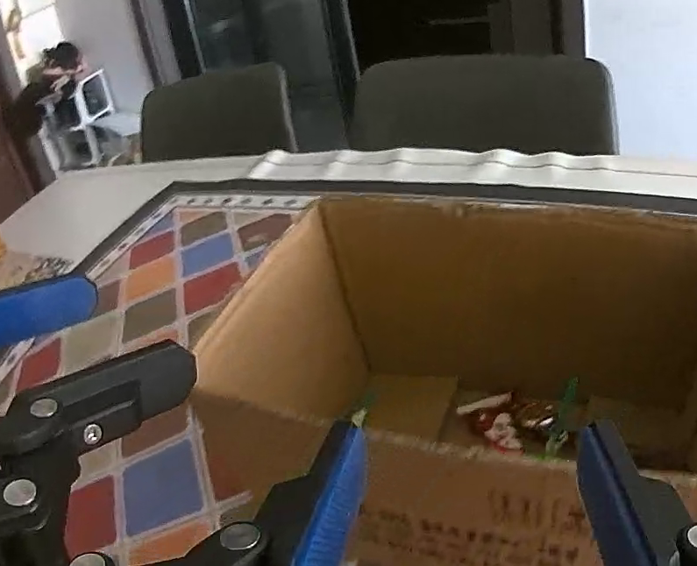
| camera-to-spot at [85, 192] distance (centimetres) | 95.2 |
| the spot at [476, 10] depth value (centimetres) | 290.4 |
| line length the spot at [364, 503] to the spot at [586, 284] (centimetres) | 15.7 |
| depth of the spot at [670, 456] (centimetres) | 26.5 |
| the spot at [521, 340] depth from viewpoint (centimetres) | 30.3 |
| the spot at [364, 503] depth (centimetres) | 20.7 |
